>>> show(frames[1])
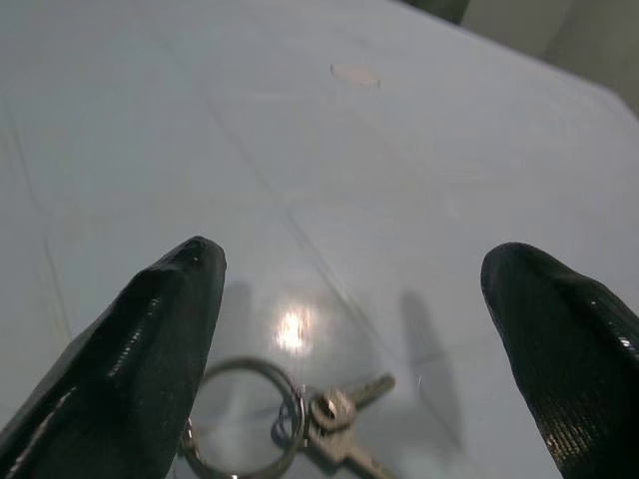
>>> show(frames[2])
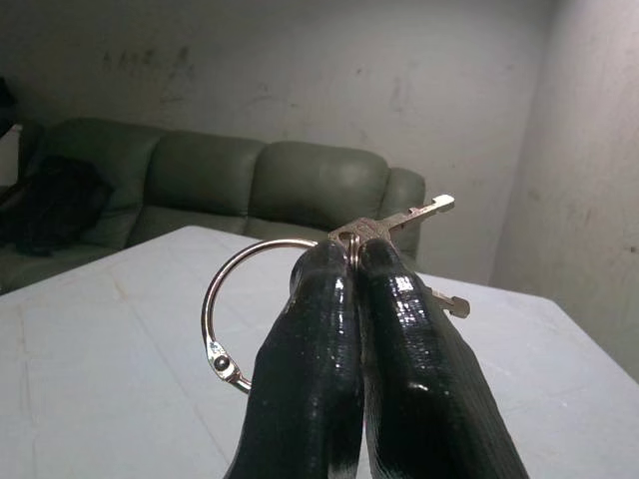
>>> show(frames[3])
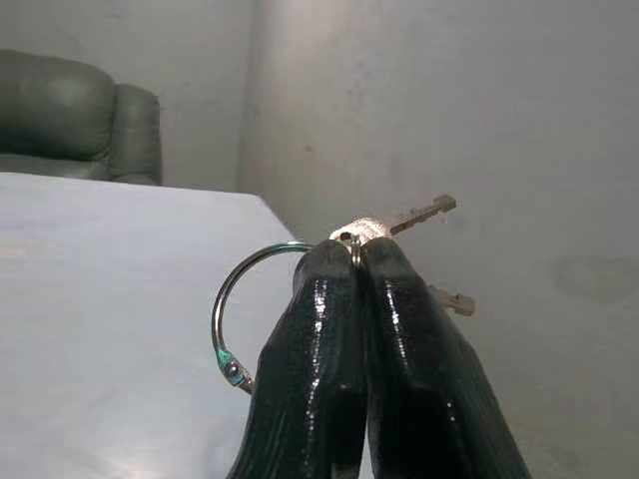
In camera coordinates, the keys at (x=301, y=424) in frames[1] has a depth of 14.4 centimetres.
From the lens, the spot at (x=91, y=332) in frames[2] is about 42.3 centimetres away.
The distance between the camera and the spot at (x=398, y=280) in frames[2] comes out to 7.5 centimetres.
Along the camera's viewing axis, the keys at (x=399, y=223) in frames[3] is 12.7 centimetres out.
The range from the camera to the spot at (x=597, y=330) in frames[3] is 35.1 centimetres.
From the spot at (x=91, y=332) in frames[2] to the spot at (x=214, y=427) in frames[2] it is 19.3 centimetres.
